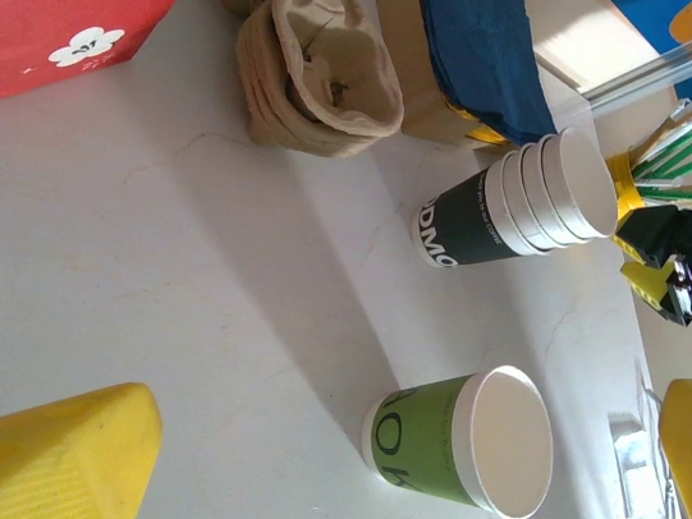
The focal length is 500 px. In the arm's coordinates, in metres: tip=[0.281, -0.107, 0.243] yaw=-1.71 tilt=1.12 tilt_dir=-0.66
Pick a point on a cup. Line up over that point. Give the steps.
Cup: at (468, 439)
Spot straight below the gripper: (70, 441)
Gap right in the image ≈ 0.169 m
Gap up in the image ≈ 0.003 m
Image right, in the arm's axes = (cos(yaw), sin(yaw)) = (cos(-1.71), sin(-1.71)) = (-0.139, -0.990)
Image up, in the arm's axes = (-sin(yaw), cos(yaw)) = (0.990, -0.139)
Move = gap right × image right + gap up × image up = 0.169 × (-0.139, -0.990) + 0.003 × (0.990, -0.139) = (-0.021, -0.168) m
Goal = tip + move = (0.281, -0.107) + (-0.021, -0.168) = (0.260, -0.275) m
Length of the move = √((-0.021)² + (-0.168)²) = 0.169 m
Lined up to begin with (within 0.02 m)? 0.169 ≥ 0.02, so no
